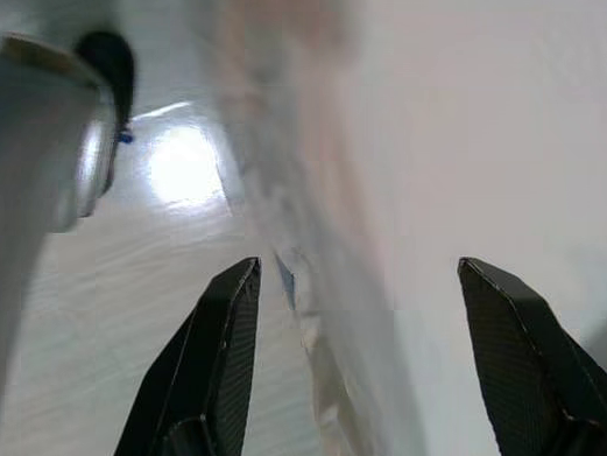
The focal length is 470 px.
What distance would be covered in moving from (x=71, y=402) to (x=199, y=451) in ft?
2.392

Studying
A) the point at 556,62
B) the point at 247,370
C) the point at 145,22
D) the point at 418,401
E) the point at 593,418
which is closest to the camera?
the point at 593,418

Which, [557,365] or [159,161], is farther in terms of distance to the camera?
[159,161]

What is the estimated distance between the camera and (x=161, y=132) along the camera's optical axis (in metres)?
0.597

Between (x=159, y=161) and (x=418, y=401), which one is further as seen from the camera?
(x=159, y=161)

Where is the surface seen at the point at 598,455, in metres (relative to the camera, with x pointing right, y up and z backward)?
(0.042, -0.032, -0.067)

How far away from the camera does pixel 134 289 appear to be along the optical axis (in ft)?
2.172

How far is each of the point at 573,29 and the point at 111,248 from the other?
0.586m

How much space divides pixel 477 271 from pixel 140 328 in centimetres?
65.1

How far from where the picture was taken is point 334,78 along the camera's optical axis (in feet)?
0.758

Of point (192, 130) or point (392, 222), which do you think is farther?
point (192, 130)

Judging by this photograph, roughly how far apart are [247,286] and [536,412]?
0.059 m

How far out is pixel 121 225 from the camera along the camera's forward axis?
0.630 m

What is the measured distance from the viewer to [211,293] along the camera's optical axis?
0.311 ft

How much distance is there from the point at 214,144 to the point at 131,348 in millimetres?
314

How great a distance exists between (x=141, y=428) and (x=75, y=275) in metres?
0.630

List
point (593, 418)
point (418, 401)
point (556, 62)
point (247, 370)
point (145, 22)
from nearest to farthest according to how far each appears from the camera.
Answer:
point (593, 418), point (247, 370), point (556, 62), point (418, 401), point (145, 22)

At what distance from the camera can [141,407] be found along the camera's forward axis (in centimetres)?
7.3

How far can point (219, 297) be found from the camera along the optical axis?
9.2 cm

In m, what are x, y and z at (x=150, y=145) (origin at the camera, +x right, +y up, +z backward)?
(-0.190, 0.104, -0.600)

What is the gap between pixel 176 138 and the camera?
1.978 feet

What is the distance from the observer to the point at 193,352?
0.081 m

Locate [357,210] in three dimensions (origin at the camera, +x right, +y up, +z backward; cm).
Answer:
(2.9, 1.0, -25.2)
